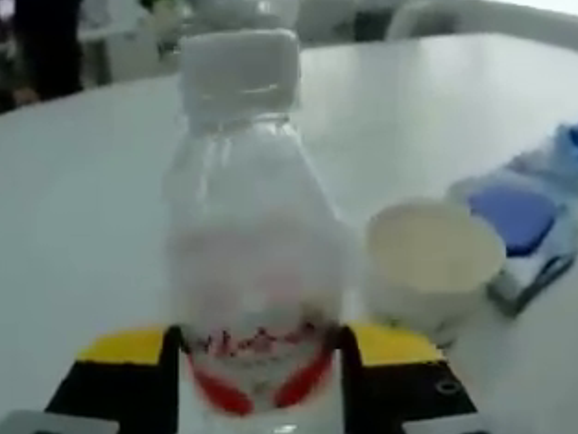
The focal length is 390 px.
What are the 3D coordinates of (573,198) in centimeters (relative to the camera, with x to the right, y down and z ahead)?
(28.5, -0.6, 31.6)

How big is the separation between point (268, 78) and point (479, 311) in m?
0.228

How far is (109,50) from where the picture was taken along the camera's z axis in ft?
8.160

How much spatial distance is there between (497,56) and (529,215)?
3.428ft

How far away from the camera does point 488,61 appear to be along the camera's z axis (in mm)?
987

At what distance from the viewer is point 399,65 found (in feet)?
3.025

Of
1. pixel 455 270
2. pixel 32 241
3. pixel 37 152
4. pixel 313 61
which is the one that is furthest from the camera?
pixel 313 61

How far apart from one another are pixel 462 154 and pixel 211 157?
1.435 ft

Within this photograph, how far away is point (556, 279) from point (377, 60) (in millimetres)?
883

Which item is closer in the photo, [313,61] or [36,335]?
[36,335]

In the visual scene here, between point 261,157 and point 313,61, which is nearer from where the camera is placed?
point 261,157

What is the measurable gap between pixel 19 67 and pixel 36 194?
2.531 meters

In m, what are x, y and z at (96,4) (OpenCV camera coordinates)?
(-2.876, -3.131, 4.725)

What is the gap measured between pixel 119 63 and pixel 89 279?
9.179 feet

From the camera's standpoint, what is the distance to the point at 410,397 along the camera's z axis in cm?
8.2

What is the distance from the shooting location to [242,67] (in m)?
0.078

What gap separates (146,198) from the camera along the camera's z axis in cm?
38.1

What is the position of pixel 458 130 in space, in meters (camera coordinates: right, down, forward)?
(0.248, -0.118, 0.520)

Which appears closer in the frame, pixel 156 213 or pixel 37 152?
pixel 156 213

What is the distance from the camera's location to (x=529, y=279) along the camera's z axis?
23.7 cm

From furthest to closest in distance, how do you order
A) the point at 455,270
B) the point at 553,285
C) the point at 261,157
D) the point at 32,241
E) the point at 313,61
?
the point at 313,61 → the point at 32,241 → the point at 553,285 → the point at 455,270 → the point at 261,157

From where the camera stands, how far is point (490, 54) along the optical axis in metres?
1.110

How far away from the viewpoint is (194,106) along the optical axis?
8.0 cm
